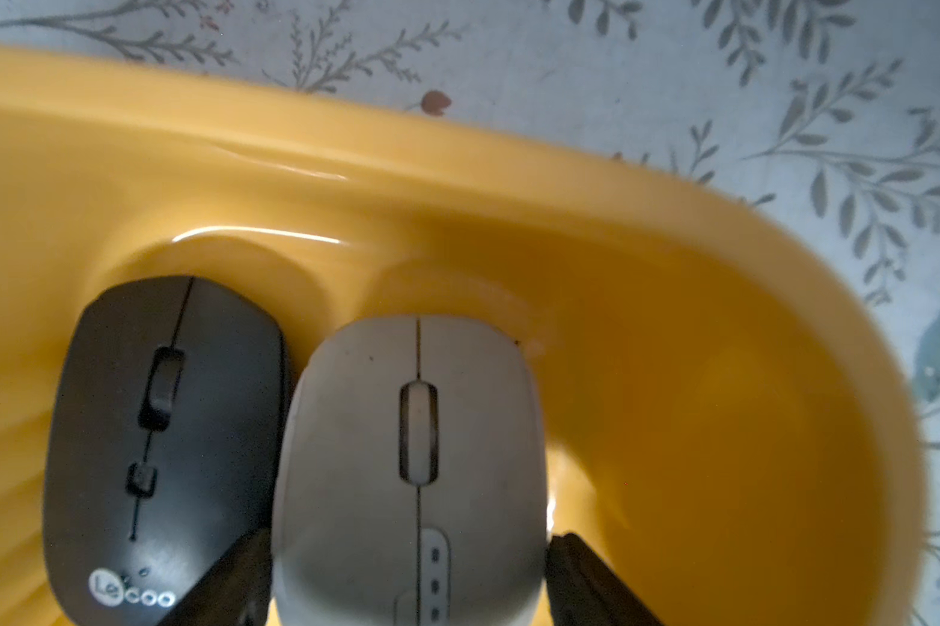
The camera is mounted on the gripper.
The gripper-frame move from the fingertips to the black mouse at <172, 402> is 6 centimeters left, 3 centimeters up and 1 centimeter forward.
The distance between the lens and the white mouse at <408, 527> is 8 centimeters.
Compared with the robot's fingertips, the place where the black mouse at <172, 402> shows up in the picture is higher.
